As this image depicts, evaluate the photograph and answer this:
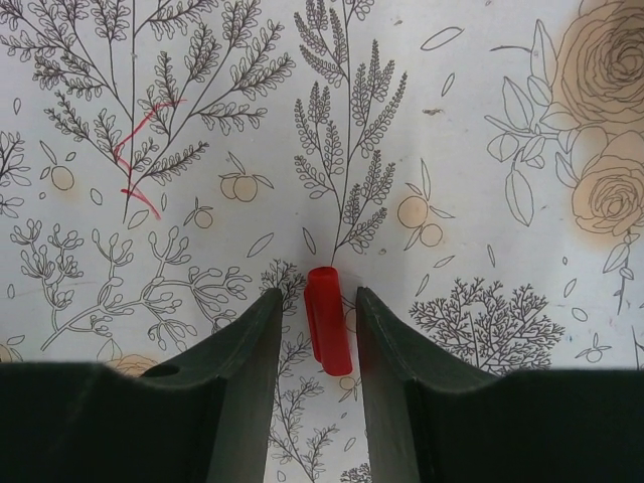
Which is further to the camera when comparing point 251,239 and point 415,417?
point 251,239

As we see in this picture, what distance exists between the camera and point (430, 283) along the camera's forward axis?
5.80 inches

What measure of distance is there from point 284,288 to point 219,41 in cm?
8.8

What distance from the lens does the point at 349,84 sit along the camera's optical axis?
0.417 feet

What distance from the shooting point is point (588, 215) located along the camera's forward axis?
134mm

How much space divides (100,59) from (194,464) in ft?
0.434

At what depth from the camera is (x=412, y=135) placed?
0.429 ft

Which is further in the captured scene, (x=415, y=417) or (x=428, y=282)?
(x=428, y=282)

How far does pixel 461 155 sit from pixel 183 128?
3.74 inches

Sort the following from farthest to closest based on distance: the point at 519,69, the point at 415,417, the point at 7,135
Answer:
the point at 7,135 → the point at 519,69 → the point at 415,417

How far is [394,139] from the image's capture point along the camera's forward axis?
13.2 centimetres

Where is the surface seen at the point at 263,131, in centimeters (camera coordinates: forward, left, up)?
(13.4, 2.0, 3.9)

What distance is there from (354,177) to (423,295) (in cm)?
5.2

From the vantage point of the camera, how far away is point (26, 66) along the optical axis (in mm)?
133

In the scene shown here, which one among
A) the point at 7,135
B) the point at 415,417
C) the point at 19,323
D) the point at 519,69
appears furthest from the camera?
the point at 19,323

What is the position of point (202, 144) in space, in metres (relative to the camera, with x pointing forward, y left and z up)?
(0.137, 0.042, 0.035)

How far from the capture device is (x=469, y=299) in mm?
148

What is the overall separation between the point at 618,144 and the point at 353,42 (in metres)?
0.091

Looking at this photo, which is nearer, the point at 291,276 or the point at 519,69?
the point at 519,69

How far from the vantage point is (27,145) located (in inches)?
5.61

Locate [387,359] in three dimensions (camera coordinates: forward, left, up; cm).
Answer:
(8.4, -1.4, -2.4)

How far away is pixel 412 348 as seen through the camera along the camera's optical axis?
0.294 ft

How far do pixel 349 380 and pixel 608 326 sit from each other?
3.99 inches
